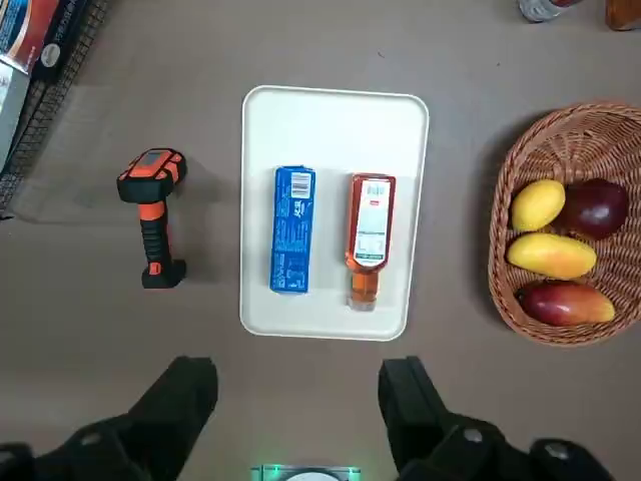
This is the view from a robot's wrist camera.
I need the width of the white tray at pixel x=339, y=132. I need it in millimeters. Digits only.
265
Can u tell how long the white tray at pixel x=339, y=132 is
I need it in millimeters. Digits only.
378
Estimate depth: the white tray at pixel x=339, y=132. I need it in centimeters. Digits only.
56
